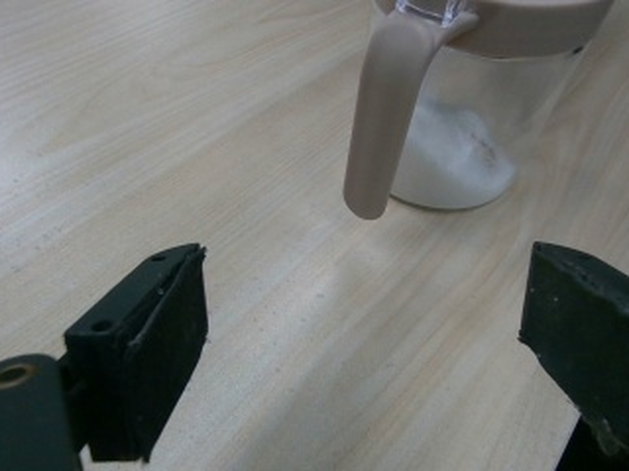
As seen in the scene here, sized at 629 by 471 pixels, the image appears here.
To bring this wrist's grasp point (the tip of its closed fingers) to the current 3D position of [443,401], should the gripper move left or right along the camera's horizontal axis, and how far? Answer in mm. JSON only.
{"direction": "right", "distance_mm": 29}

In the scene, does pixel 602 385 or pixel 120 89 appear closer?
pixel 602 385

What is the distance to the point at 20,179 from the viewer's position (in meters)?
0.195

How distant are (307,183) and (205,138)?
59 millimetres

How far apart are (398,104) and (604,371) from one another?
83 millimetres

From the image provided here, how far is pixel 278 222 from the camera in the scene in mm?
184

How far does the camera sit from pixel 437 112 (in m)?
0.153

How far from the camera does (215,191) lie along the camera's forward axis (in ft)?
0.635

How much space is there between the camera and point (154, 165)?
203mm

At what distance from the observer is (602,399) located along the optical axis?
0.071 m

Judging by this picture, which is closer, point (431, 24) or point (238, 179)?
point (431, 24)

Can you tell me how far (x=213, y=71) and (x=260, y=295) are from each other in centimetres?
15.1

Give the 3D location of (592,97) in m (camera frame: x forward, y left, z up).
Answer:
(0.246, -0.166, 0.083)

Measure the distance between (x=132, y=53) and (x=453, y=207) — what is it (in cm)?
20.7

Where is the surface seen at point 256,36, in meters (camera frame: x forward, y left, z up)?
(0.275, 0.037, 0.128)

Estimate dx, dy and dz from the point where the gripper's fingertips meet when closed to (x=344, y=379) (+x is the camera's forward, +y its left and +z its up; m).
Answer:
(0.031, 0.004, -0.041)

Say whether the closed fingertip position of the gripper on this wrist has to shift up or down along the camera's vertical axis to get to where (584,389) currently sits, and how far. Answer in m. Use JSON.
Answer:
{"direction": "down", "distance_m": 0.021}

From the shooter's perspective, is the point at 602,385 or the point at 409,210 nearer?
the point at 602,385

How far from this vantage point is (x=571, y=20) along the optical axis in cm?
11.8

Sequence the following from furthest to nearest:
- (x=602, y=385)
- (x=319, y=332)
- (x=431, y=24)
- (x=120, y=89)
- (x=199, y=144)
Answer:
(x=120, y=89)
(x=199, y=144)
(x=319, y=332)
(x=431, y=24)
(x=602, y=385)

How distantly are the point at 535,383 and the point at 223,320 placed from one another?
0.369 ft

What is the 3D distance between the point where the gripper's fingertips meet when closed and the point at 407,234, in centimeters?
7.4

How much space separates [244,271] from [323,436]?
67mm

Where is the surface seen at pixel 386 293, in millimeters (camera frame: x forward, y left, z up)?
(165, -28, -22)

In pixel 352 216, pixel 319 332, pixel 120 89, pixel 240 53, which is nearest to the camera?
pixel 319 332

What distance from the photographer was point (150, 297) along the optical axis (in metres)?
0.074

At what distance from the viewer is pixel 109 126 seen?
0.715ft
